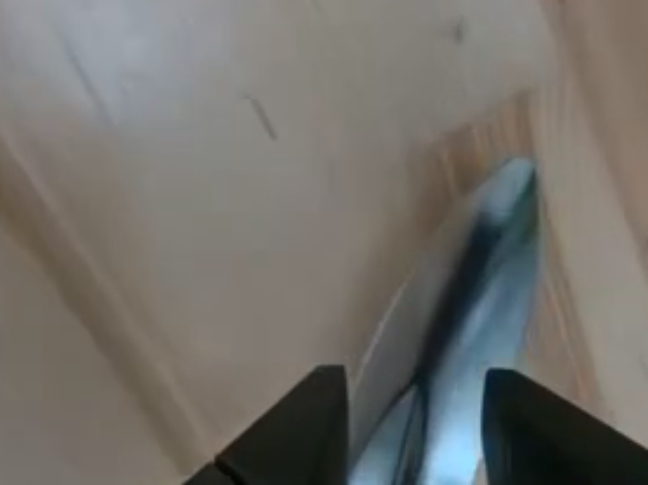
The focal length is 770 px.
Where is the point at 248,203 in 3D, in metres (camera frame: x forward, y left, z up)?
(0.140, 0.014, 0.007)

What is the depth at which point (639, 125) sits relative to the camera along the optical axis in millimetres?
169

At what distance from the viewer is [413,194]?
151 mm

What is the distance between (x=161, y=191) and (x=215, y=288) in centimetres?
2.0

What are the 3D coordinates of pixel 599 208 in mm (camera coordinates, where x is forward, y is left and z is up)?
(167, -61, 8)

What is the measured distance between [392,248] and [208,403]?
0.05 meters

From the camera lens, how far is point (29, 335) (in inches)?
5.05

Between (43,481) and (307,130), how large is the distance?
77mm

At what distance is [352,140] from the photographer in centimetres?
14.5

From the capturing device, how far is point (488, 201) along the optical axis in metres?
0.14

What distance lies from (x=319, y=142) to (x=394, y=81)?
0.02 metres

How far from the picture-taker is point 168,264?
13.5 cm

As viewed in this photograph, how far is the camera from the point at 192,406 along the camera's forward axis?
0.14m

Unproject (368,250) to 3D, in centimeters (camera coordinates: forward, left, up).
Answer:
(14.9, -0.9, -0.2)

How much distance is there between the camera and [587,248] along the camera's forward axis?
167 mm

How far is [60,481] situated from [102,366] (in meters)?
0.02

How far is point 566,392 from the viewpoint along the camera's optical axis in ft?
0.55
